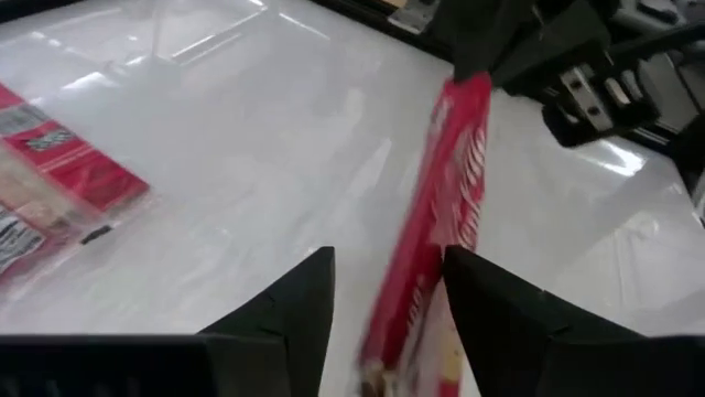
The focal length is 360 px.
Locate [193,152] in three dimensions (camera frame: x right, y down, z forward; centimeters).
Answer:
(-12.8, -3.9, 28.2)

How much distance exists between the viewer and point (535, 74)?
0.650 feet

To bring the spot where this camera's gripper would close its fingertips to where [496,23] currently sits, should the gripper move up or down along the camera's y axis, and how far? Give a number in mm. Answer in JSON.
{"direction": "up", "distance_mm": 101}

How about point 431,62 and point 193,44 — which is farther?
point 431,62

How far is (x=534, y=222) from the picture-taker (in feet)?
1.09

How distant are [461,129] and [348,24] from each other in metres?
0.44

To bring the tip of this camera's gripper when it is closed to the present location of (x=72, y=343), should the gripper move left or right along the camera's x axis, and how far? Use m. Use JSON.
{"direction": "left", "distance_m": 0.038}

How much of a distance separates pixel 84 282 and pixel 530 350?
0.23 metres

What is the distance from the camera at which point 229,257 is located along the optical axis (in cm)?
23.3

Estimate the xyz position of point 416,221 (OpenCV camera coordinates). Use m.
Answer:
(0.019, 0.006, 0.111)

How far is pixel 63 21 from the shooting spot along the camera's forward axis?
0.35 meters

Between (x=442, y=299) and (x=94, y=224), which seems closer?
(x=442, y=299)

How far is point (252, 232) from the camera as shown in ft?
0.82

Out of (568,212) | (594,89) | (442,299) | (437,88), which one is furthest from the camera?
(437,88)

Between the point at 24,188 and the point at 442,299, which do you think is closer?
the point at 442,299

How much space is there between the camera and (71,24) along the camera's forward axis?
1.142 ft

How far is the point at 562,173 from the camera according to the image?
39.6cm

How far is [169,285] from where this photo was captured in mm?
211

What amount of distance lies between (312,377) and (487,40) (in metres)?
0.15

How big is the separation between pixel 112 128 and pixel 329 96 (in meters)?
0.20

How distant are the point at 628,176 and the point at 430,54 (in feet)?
0.98

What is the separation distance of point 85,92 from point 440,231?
0.33 metres

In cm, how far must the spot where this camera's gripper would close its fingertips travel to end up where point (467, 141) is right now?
5.4

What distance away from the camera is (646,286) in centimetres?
31.4

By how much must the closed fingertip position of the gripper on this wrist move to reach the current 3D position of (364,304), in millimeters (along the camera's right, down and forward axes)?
(-4, 48, 125)

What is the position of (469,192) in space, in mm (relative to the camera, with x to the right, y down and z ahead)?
(41, -3, 127)

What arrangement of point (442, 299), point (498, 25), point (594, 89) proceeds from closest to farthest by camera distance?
1. point (442, 299)
2. point (498, 25)
3. point (594, 89)
